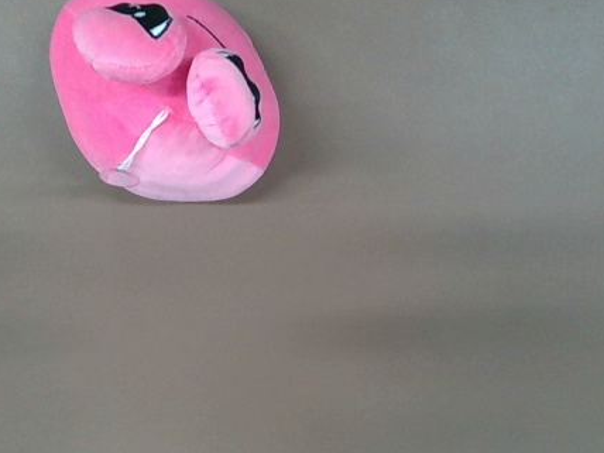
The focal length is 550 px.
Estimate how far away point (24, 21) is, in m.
0.46
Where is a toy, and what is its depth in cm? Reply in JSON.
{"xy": [165, 93], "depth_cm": 33.8}
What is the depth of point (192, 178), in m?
0.39
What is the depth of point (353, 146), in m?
0.49
